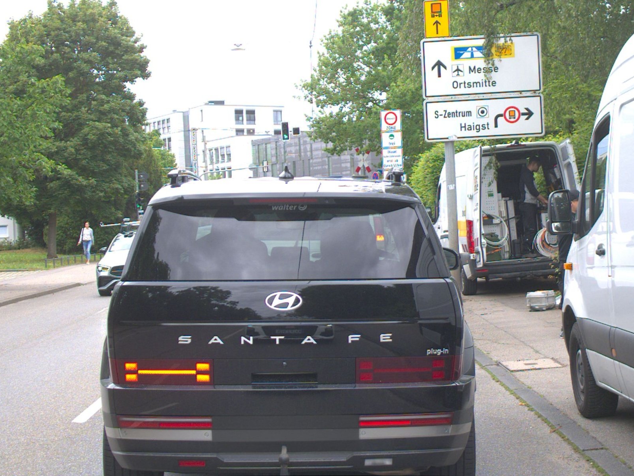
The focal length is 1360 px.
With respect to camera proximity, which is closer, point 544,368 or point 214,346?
point 214,346

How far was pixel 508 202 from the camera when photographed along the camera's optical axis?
23267mm

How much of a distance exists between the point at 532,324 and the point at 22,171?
22.1 m

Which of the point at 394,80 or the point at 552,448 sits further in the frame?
the point at 394,80

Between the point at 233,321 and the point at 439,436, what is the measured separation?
3.49 feet

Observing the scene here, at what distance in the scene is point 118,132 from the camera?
190 ft

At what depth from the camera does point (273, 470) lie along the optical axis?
6055 mm

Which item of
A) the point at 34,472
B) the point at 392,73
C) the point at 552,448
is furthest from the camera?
the point at 392,73

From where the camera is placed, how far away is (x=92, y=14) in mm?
59706

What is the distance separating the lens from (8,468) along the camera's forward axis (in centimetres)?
829

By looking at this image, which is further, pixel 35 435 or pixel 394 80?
pixel 394 80

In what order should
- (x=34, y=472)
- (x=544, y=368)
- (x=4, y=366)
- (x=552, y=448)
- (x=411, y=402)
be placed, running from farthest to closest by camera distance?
(x=4, y=366) > (x=544, y=368) > (x=552, y=448) > (x=34, y=472) > (x=411, y=402)

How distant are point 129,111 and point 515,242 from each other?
38143 millimetres

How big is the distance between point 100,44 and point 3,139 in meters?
23.8

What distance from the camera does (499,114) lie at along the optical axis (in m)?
22.8

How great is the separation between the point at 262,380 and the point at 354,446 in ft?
1.73

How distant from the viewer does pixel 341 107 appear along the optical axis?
62137 millimetres

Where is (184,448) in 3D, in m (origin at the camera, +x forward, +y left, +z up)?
(6.10, 0.60, -0.94)

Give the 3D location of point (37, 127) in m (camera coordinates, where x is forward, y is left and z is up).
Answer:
(35.63, 7.32, 2.88)

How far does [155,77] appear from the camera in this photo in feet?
201

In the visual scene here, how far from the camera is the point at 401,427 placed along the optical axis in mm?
6118

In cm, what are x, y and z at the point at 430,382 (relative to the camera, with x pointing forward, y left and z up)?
(608, -51, -64)

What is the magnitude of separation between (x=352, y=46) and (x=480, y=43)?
3906cm
